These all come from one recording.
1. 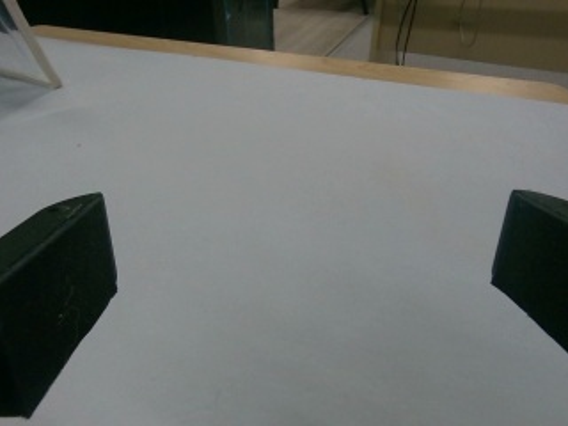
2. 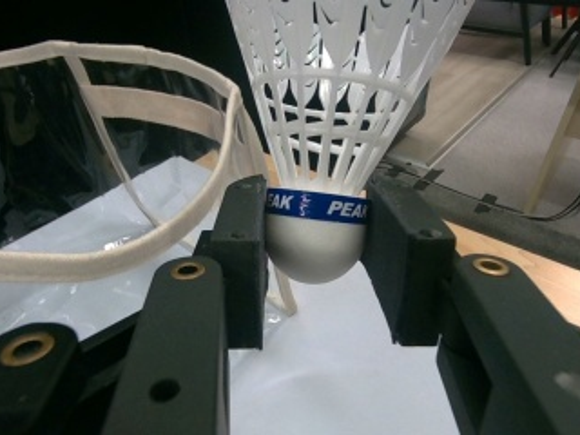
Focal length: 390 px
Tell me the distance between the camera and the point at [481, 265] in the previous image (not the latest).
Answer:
about 208 mm
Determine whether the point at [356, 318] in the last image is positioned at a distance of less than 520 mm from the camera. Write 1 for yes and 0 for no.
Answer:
1
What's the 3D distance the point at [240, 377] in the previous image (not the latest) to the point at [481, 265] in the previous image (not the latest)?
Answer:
about 139 mm
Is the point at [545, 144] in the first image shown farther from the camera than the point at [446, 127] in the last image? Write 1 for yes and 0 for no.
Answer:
0
